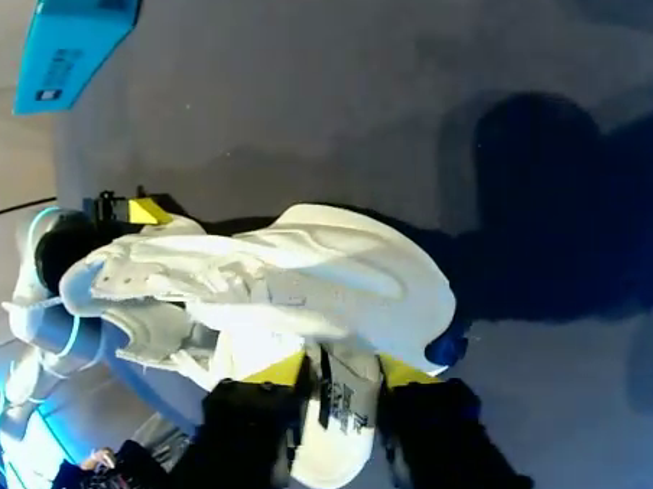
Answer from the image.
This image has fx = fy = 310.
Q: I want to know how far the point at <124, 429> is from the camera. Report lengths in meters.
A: 1.551
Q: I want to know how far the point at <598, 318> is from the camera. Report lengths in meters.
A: 0.114
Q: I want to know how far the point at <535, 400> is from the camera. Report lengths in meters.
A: 0.141
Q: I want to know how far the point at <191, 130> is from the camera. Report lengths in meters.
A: 0.226
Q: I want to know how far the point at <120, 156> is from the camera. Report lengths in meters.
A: 0.303
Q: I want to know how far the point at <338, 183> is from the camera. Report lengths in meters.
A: 0.173
